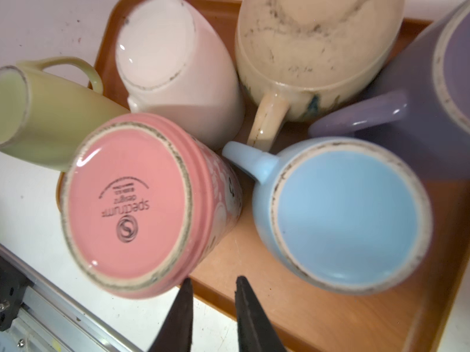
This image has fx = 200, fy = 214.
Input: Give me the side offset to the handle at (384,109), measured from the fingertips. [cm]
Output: Roughly 9 centimeters right for the handle at (384,109).
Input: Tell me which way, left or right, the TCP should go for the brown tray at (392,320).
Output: That's right.
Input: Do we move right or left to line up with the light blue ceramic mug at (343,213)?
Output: I'm going with right.
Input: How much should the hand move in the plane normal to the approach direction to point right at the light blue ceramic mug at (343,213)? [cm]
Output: Move 6 centimeters right and 4 centimeters up.
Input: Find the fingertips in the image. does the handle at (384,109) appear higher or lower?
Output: The handle at (384,109) is higher in the image.
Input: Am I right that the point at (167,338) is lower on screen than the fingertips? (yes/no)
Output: Yes.
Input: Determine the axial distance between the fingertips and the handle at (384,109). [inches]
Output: About 2 inches.
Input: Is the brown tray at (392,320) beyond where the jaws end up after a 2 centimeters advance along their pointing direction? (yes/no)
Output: yes
